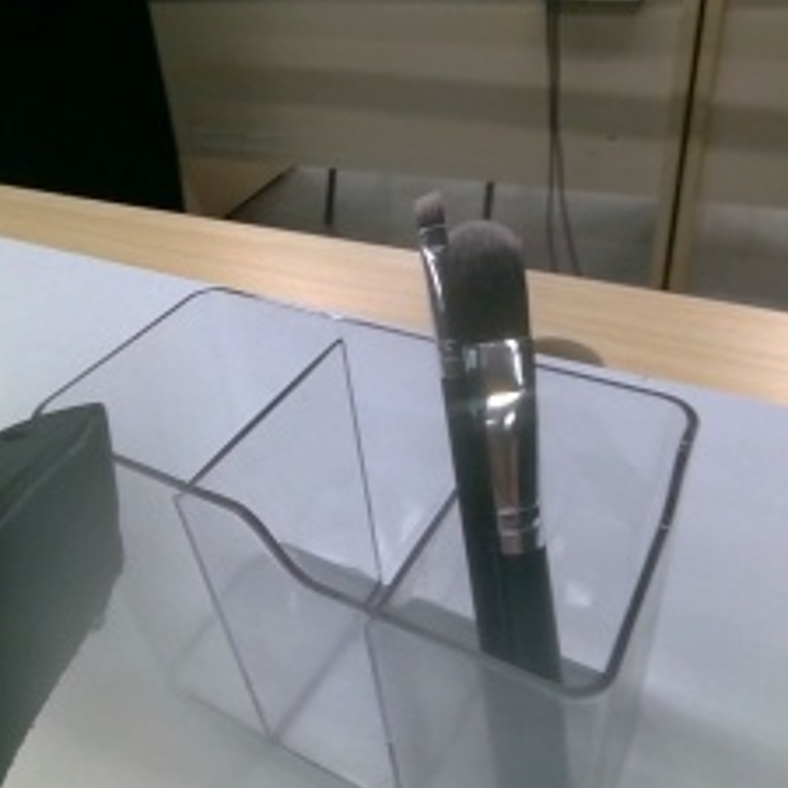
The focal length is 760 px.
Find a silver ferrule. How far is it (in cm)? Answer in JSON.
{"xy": [499, 358], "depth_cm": 15.7}
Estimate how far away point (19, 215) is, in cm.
55.8
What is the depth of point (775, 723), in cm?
19.7
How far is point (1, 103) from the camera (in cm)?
105.4
